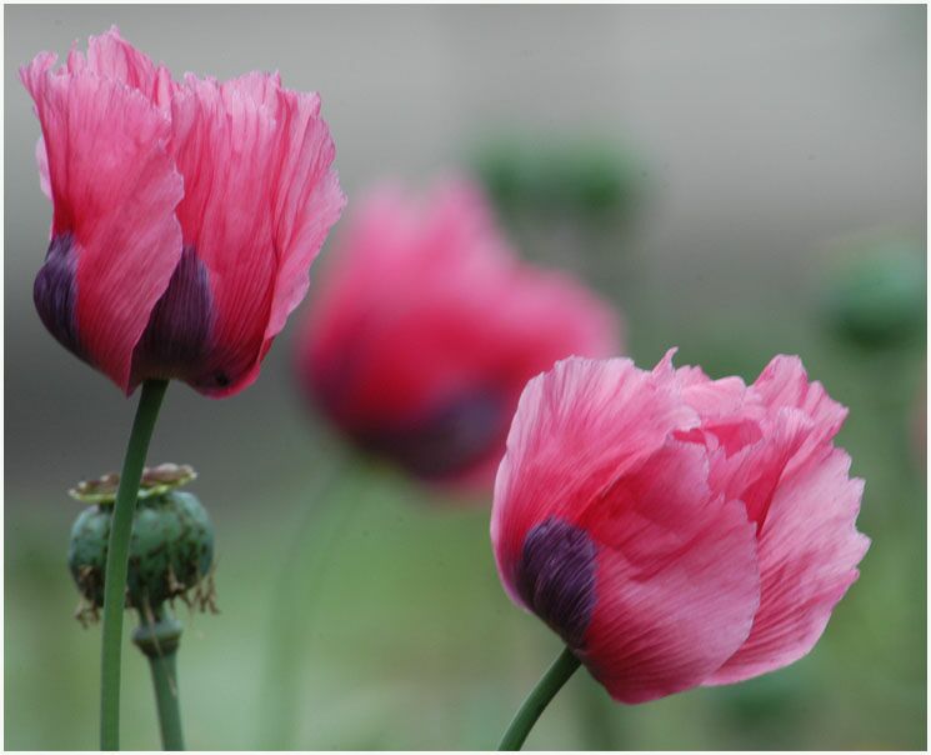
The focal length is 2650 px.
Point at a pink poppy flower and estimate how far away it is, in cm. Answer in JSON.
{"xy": [675, 520], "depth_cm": 53.7}
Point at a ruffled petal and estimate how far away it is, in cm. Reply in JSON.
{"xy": [103, 211], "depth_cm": 54.4}
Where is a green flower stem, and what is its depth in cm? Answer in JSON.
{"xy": [123, 560], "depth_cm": 52.6}
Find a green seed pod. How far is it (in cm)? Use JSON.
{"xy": [150, 544], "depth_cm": 57.1}
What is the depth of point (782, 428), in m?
0.536
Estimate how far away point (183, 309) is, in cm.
55.3
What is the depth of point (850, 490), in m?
0.545
